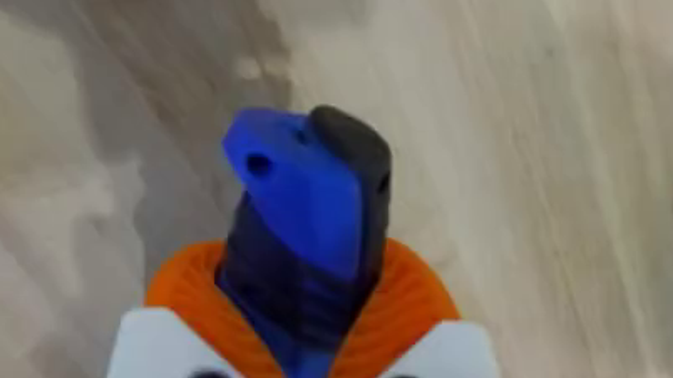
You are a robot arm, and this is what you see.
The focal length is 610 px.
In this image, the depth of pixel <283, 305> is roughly 16 cm.
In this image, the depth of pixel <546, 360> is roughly 39 cm.
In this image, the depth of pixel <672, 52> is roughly 35 cm.
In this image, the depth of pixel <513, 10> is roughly 30 cm.
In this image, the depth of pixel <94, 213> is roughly 24 cm.
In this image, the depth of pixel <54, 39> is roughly 22 cm.
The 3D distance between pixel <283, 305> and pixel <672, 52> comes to 29 cm.
